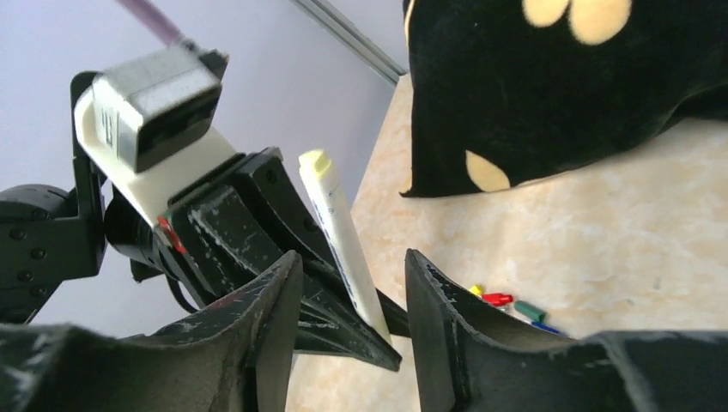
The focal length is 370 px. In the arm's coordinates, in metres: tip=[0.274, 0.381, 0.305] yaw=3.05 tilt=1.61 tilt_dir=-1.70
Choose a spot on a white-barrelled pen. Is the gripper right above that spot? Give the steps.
White-barrelled pen: pixel (317, 171)
Going straight down, the gripper lands at: (627, 402)
Gap right in the image ~ 0.017 m, after correcting for the viewing angle (in raw pixels, the point is left of the landing spot)
Gap up in the image ~ 0.014 m
Image right, in the arm's axes = (cos(yaw), sin(yaw)) = (cos(3.05), sin(3.05)) = (-0.996, 0.091)
Image up, in the arm's axes = (-sin(yaw), cos(yaw)) = (-0.091, -0.996)
Move = gap right * image right + gap up * image up = 0.017 * (-0.996, 0.091) + 0.014 * (-0.091, -0.996) = (-0.018, -0.012) m
New position = tip + move = (0.274, 0.381) + (-0.018, -0.012) = (0.256, 0.369) m
Distance to move = sqrt((-0.018)**2 + (-0.012)**2) = 0.022 m
Lined up (within 0.02 m)? 0.022 >= 0.02, so no
